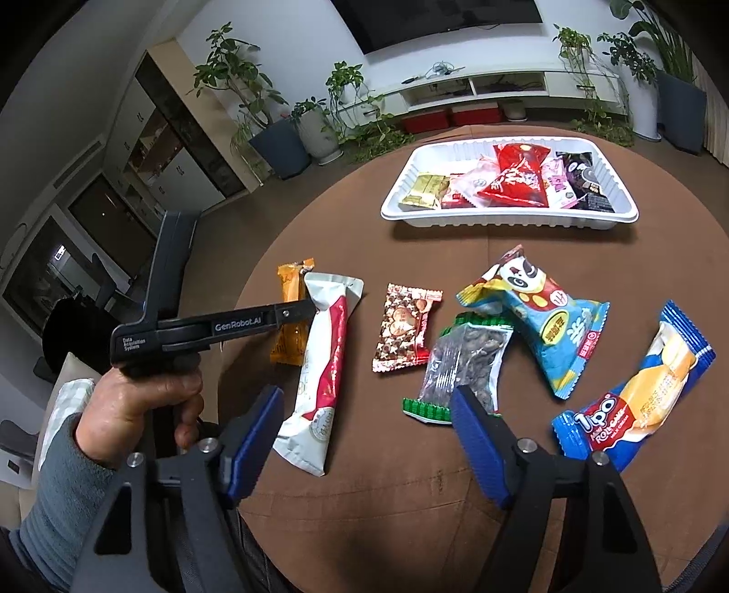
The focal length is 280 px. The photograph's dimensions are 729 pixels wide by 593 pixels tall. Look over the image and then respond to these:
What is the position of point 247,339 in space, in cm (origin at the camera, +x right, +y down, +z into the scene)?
(-14.3, 2.9, 31.6)

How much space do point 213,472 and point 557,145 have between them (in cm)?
47.8

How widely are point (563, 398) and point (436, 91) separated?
2.325 meters

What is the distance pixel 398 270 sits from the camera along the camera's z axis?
0.274 metres

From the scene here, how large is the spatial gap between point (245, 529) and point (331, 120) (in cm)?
245.5

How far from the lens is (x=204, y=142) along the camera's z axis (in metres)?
2.300

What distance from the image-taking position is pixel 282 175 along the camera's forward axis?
238.1 cm

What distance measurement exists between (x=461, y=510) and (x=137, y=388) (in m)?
0.227

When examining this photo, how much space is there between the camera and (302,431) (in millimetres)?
176

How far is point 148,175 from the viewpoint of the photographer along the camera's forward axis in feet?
9.301

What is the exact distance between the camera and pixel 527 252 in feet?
0.727

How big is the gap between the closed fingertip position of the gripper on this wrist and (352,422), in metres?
0.081

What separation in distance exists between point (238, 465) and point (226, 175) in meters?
3.502

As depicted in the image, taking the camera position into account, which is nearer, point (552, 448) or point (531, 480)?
point (531, 480)

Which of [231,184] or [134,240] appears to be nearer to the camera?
[231,184]

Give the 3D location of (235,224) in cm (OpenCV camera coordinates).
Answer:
(-123.9, -86.2, 235.3)

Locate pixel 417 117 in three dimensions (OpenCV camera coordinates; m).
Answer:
(0.389, -1.505, 1.726)

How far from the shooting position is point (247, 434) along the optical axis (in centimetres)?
7.9

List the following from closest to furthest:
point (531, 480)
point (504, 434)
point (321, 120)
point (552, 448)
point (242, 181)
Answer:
point (531, 480) → point (504, 434) → point (552, 448) → point (321, 120) → point (242, 181)

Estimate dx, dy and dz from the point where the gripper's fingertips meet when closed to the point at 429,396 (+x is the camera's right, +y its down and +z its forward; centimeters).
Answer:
(4.1, 1.8, 4.9)

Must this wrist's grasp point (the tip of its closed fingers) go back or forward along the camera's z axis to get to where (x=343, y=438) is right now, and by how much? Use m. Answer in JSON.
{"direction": "forward", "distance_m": 0.062}

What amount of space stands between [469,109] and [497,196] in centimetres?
198.5

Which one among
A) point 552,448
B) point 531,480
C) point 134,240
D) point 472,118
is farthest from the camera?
point 134,240

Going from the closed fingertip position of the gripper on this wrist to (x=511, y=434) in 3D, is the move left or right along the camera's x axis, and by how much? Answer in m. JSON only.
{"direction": "right", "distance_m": 0.048}

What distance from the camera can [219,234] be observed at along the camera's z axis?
2.415 meters

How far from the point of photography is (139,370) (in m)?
0.150
